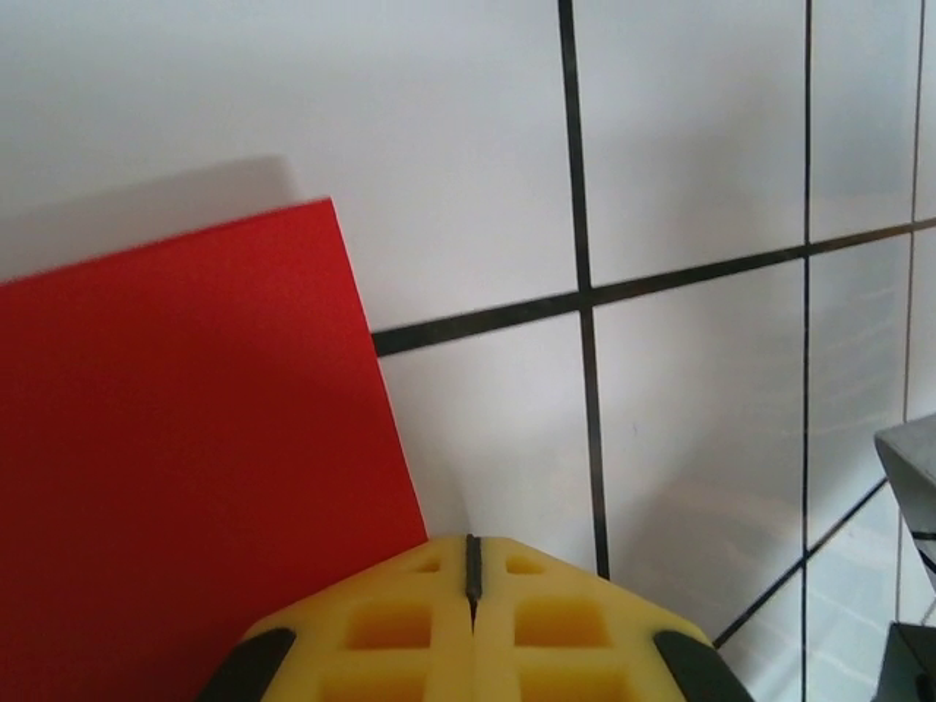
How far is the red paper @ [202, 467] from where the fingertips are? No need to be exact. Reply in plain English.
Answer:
About 5 cm.
